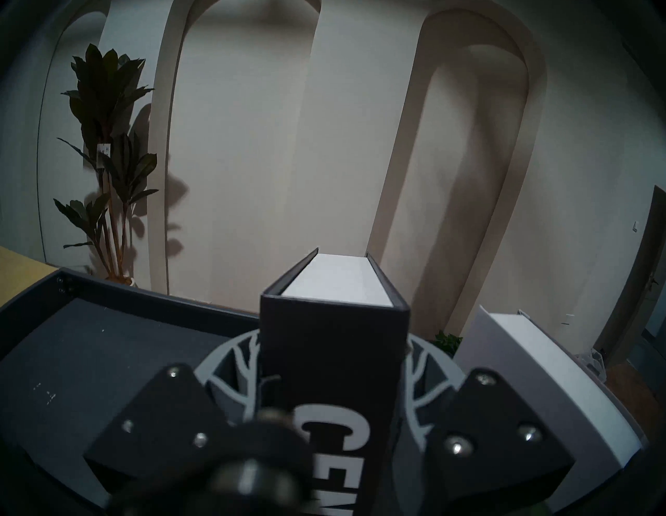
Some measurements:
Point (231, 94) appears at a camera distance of 131.0 cm.
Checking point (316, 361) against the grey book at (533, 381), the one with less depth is point (316, 361).
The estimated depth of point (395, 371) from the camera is 7.9 cm.
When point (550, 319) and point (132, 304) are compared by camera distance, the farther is point (550, 319).
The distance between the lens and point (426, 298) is 177.6 cm.
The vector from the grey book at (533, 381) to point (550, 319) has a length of 213.2 cm.
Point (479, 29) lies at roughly 115.6 cm from the camera.
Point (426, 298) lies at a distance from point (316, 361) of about 185.1 cm.
